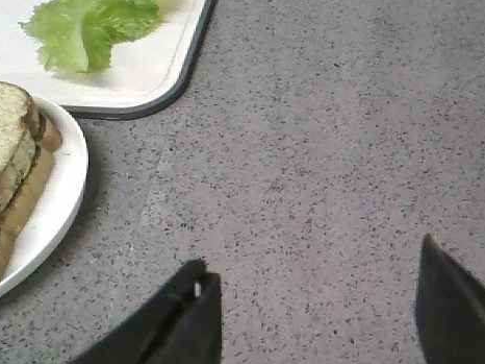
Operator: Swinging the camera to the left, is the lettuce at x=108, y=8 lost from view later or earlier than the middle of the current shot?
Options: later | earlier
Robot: later
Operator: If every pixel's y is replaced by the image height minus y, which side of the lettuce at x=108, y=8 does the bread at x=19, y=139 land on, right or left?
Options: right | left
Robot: left
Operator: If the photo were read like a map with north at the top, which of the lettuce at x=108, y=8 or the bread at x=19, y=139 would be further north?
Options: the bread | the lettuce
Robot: the lettuce
